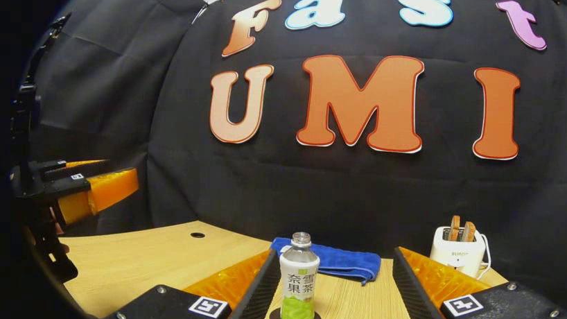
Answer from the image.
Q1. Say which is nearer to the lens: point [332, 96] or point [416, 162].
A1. point [416, 162]

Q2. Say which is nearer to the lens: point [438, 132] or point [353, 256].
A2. point [438, 132]

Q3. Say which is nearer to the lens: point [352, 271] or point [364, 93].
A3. point [352, 271]

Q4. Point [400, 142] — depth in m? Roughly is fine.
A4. 0.47

